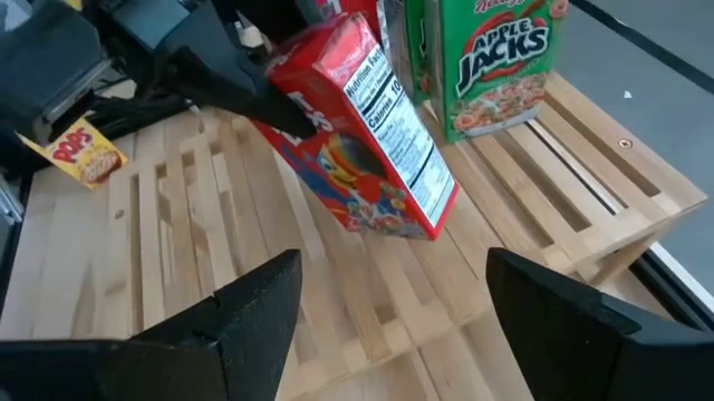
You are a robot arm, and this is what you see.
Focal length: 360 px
Are the jaws nearer the green box at column 492, row 37 or the red box at column 370, row 165? The red box
